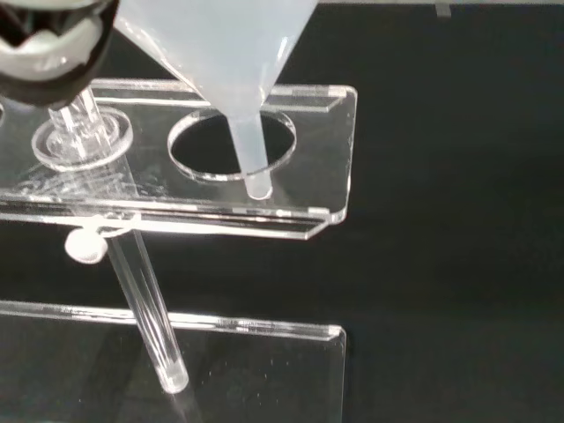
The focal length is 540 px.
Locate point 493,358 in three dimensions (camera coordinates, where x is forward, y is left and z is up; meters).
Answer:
(0.333, -0.128, -0.090)

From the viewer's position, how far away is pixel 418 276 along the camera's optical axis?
1.256ft

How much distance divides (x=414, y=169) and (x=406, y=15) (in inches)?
12.50

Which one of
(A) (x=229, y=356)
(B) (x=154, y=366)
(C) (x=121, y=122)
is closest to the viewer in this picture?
(C) (x=121, y=122)

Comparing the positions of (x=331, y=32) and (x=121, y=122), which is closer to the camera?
(x=121, y=122)

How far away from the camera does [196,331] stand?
13.93 inches

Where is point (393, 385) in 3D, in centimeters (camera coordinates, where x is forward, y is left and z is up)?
(32.3, -6.5, -10.4)

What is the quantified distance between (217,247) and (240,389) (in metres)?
0.123

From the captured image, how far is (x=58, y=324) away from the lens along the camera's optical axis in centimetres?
36.3

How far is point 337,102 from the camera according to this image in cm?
20.7

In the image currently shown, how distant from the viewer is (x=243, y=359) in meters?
0.337

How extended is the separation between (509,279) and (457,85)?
26.5 centimetres

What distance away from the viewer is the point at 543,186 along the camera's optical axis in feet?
1.464

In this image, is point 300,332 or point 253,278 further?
point 253,278

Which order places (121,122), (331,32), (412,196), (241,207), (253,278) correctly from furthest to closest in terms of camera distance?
(331,32), (412,196), (253,278), (121,122), (241,207)

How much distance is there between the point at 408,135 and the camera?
507 mm

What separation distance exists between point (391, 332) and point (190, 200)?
22.1 centimetres

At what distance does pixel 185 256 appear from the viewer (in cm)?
40.6

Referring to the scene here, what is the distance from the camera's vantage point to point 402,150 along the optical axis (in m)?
0.490

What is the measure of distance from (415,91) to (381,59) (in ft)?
0.249

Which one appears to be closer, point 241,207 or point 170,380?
point 241,207

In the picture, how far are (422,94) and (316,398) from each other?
1.168ft

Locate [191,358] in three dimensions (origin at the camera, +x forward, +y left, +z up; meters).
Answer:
(0.339, 0.058, -0.092)
